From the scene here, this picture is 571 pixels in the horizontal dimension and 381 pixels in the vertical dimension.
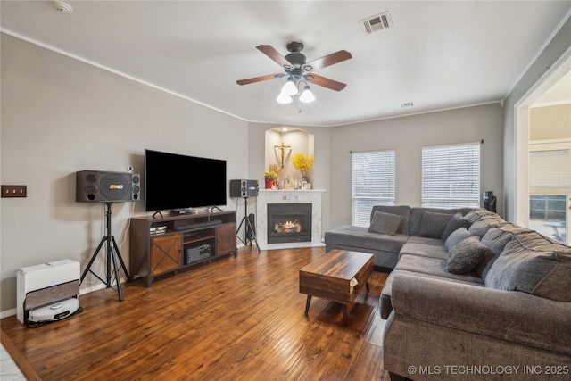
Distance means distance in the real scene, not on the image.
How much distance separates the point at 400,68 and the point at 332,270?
252 cm

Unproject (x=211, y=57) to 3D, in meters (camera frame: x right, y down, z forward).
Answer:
(-0.83, -1.48, 2.79)

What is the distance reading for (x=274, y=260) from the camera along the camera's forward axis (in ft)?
14.3

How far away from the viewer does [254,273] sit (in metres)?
3.66

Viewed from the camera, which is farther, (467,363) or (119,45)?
(119,45)

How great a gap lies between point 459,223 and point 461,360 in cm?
257

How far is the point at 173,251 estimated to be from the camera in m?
3.43

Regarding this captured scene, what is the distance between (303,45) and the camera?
2.51 meters

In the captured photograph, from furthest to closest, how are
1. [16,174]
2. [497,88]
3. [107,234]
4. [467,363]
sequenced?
[497,88]
[107,234]
[16,174]
[467,363]

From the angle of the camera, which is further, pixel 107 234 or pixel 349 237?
pixel 349 237

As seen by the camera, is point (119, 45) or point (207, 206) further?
point (207, 206)

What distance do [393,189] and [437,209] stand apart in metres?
1.10

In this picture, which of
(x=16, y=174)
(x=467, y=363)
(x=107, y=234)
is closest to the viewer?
(x=467, y=363)

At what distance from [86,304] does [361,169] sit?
502cm

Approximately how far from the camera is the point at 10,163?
2385 mm

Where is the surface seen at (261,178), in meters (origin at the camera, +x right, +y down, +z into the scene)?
(-0.52, -0.28, 5.54)

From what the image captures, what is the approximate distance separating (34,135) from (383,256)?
4454mm

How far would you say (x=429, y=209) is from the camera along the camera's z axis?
4.16m

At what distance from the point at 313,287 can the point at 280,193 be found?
328cm

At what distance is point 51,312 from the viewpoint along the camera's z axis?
2311 millimetres

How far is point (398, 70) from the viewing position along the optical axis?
308cm

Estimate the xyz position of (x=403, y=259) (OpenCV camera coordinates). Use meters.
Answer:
(1.32, 0.77, 2.80)

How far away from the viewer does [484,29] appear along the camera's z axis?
7.53 feet
